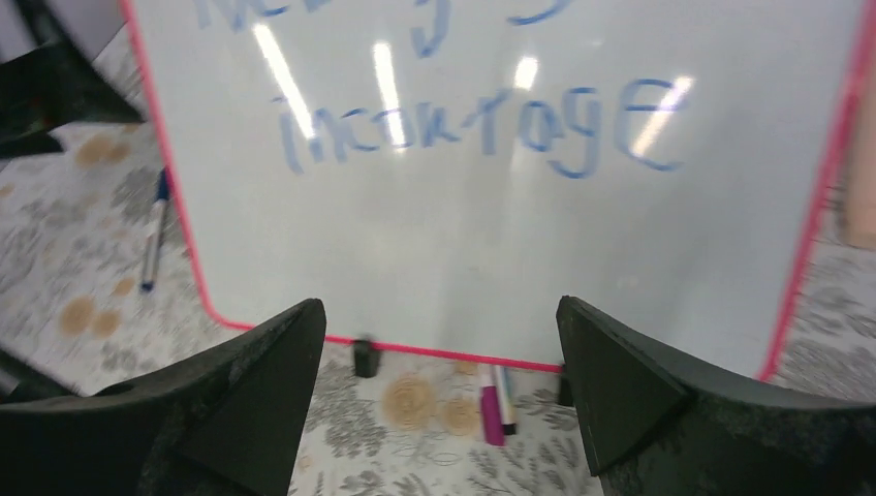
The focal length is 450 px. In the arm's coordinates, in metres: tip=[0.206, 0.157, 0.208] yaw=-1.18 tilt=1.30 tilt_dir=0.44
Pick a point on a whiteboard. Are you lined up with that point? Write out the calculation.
Whiteboard: at (451, 160)
Spot straight below the gripper: (498, 387)
Error right in the image ≈ -0.010 m
Error up in the image ≈ 0.118 m
Image right, in the arm's axes = (cos(yaw), sin(yaw)) = (cos(-1.18), sin(-1.18)) = (0.381, -0.925)
Image up, in the arm's axes = (-sin(yaw), cos(yaw)) = (0.925, 0.381)
Move = error right × image right + error up × image up = -0.010 × (0.381, -0.925) + 0.118 × (0.925, 0.381) = (0.105, 0.054) m
Target = tip + move = (0.206, 0.157) + (0.105, 0.054) = (0.311, 0.211) m
Distance to move = √(0.105² + 0.054²) = 0.118 m
Lined up (within 0.02 m)? 0.118 ≥ 0.02, so no
